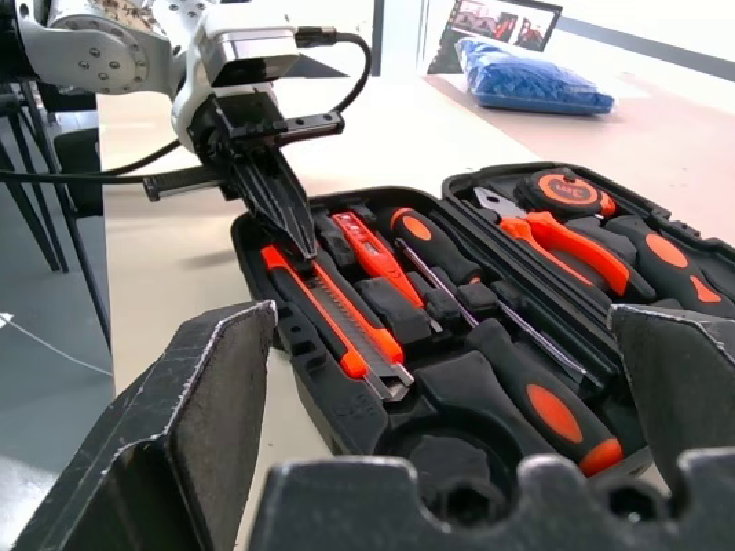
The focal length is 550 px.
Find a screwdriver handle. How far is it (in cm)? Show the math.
Position in the image: (541, 396)
Edge pixels: (473, 330), (610, 466)
Apparent span = sqrt((610 - 473)**2 + (466 - 330)**2) = 193 px
True span ~ 8.9 cm
Distance from the camera = focal length * true span / apparent span = 550 * 8.9 / 193 = 25.4 cm
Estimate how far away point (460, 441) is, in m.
0.222
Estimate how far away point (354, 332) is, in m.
0.264
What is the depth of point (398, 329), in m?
0.271
